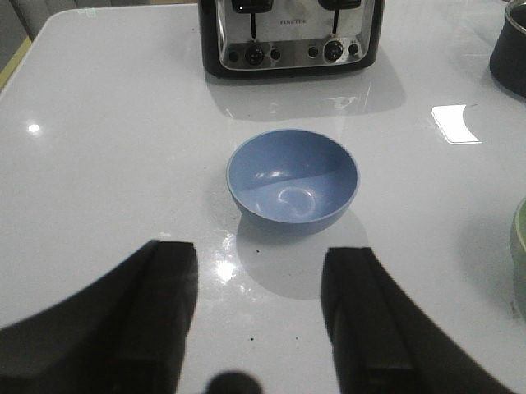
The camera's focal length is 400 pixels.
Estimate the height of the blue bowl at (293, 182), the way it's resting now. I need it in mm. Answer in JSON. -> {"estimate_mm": 59}
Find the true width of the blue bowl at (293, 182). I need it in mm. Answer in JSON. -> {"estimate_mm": 130}
